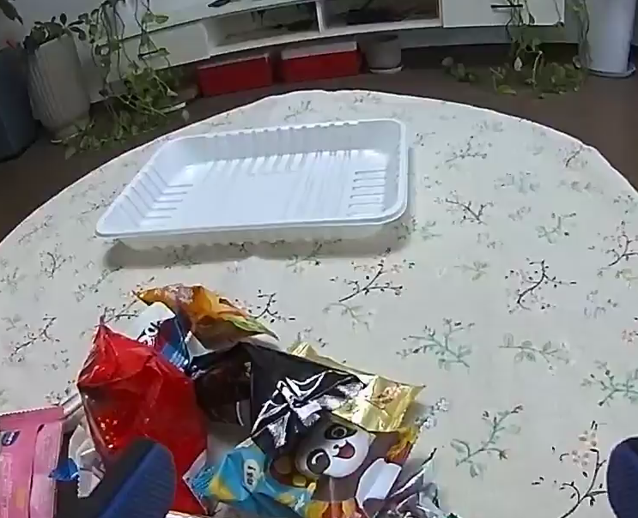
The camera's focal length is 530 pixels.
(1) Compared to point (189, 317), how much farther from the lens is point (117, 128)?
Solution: Something like 195.3 cm.
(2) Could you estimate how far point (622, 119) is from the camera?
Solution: Estimated at 169.7 cm.
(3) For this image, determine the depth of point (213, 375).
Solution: 25.4 cm.
